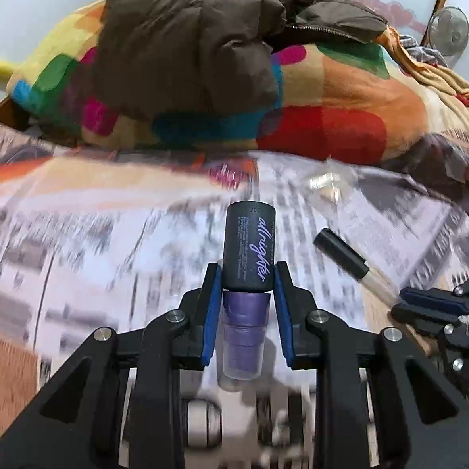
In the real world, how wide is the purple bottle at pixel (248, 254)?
2.0 centimetres

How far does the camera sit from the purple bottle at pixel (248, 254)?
10.6 centimetres

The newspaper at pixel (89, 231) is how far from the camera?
15.5 centimetres

